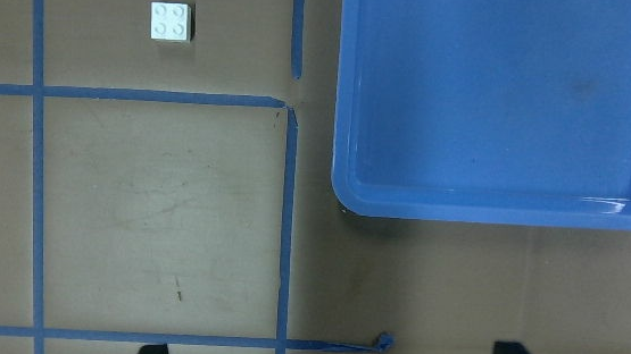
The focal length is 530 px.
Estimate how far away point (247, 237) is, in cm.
51.6
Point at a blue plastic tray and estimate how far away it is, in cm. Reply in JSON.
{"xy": [496, 77], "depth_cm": 49.9}
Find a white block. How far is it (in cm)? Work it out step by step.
Position in the image: (169, 16)
Endpoints: (151, 22), (190, 22)
Size in the image = 190 − 151 = 39 px
True size ≈ 3.5 cm
Distance = focal length × true size ÷ size in the image = 530 × 3.5 ÷ 39 = 47.6 cm
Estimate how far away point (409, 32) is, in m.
0.493
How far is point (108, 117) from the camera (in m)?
0.501
